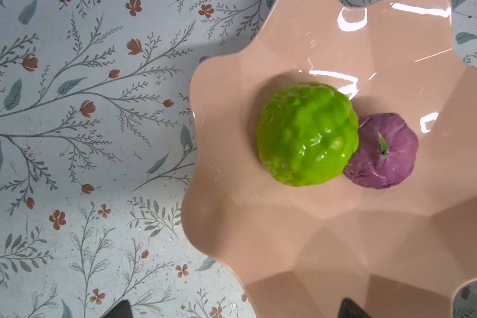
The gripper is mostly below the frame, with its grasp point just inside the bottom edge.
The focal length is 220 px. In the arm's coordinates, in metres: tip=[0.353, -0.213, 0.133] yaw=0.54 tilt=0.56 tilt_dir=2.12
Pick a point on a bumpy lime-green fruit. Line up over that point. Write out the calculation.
Bumpy lime-green fruit: at (307, 139)
Where the gripper would land: (232, 270)
Error right in the picture: about 0.049 m
Error up in the picture: about 0.084 m
Picture right, in the arm's axes = (cos(yaw), sin(yaw)) = (cos(0.54), sin(0.54)) = (0.858, 0.514)
Picture up, in the arm's axes = (-sin(yaw), cos(yaw)) = (-0.514, 0.858)
Move = error right * picture right + error up * picture up = 0.049 * (0.858, 0.514) + 0.084 * (-0.514, 0.858) = (-0.001, 0.097) m
Goal = tip + move = (0.353, -0.213) + (-0.001, 0.097) = (0.352, -0.116) m
Length of the move = sqrt((-0.001)^2 + 0.097^2) = 0.097 m
Already lined up (within 0.02 m)? 0.097 >= 0.02, so no
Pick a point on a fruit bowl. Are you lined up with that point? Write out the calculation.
Fruit bowl: at (311, 246)
Where the gripper would land: (232, 270)
Error right in the picture: about 0.070 m
Error up in the picture: about 0.009 m
Picture right, in the arm's axes = (cos(yaw), sin(yaw)) = (cos(0.54), sin(0.54)) = (0.858, 0.514)
Picture up, in the arm's axes = (-sin(yaw), cos(yaw)) = (-0.514, 0.858)
Move = error right * picture right + error up * picture up = 0.070 * (0.858, 0.514) + 0.009 * (-0.514, 0.858) = (0.055, 0.044) m
Goal = tip + move = (0.353, -0.213) + (0.055, 0.044) = (0.408, -0.169) m
Length of the move = sqrt(0.055^2 + 0.044^2) = 0.070 m
Lined up (within 0.02 m)? 0.070 >= 0.02, so no
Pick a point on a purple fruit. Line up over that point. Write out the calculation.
Purple fruit: at (379, 166)
Where the gripper would land: (232, 270)
Error right in the picture: about 0.109 m
Error up in the picture: about 0.070 m
Picture right, in the arm's axes = (cos(yaw), sin(yaw)) = (cos(0.54), sin(0.54)) = (0.858, 0.514)
Picture up, in the arm's axes = (-sin(yaw), cos(yaw)) = (-0.514, 0.858)
Move = error right * picture right + error up * picture up = 0.109 * (0.858, 0.514) + 0.070 * (-0.514, 0.858) = (0.058, 0.116) m
Goal = tip + move = (0.353, -0.213) + (0.058, 0.116) = (0.411, -0.097) m
Length of the move = sqrt(0.058^2 + 0.116^2) = 0.130 m
Already lined up (within 0.02 m)? 0.130 >= 0.02, so no
